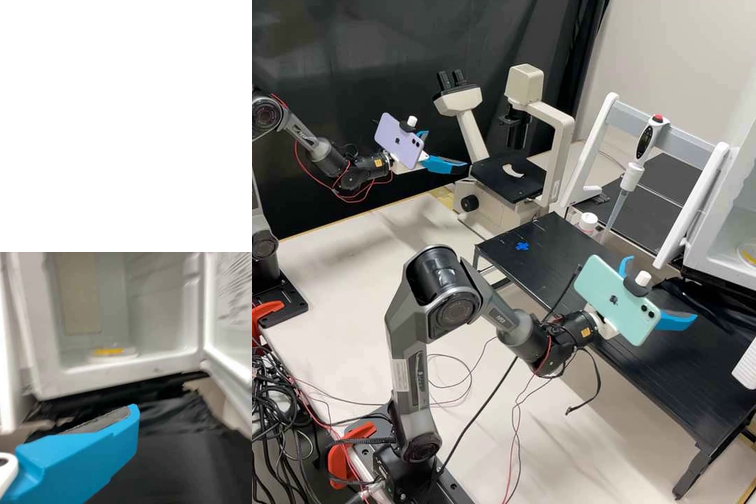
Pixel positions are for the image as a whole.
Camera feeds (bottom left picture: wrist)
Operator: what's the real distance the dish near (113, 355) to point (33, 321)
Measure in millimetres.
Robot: Somewhere around 129 millimetres.
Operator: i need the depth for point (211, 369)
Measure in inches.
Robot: Point (211, 369) sits about 16.3 inches away.
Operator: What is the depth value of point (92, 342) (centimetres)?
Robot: It's roughly 60.3 centimetres from the lens.
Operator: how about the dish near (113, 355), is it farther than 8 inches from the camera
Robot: Yep.
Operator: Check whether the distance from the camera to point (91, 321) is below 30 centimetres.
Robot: Nope.
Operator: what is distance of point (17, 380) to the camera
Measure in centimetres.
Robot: About 35.7 centimetres.
